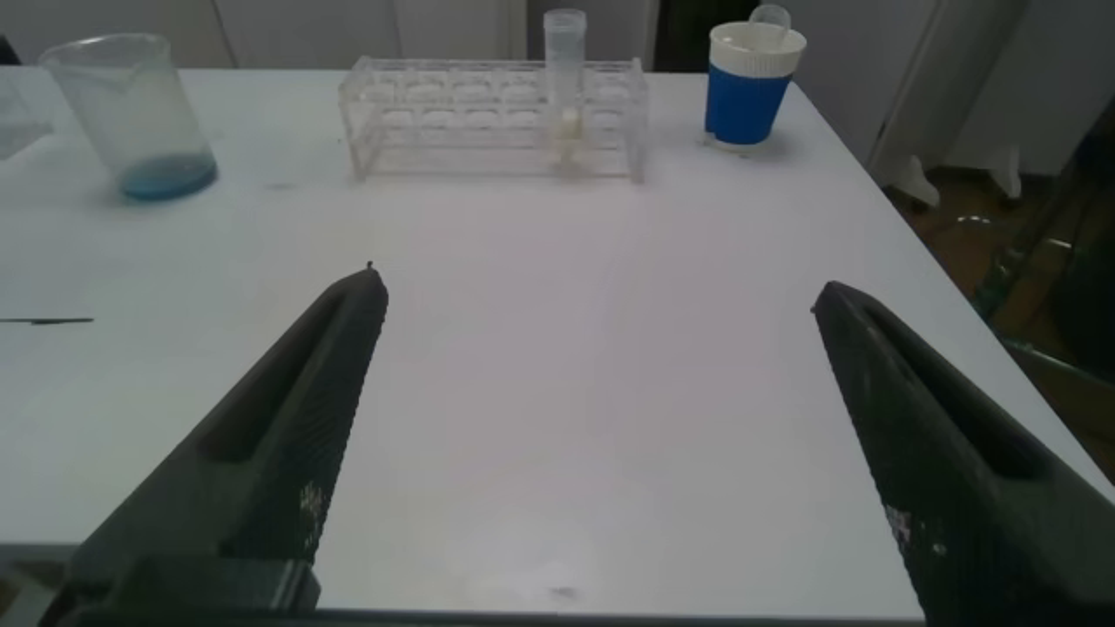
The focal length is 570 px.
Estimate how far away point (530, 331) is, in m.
0.343
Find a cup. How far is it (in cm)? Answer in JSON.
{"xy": [756, 49], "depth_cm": 48.4}
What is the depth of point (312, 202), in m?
0.445
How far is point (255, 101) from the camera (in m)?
0.583
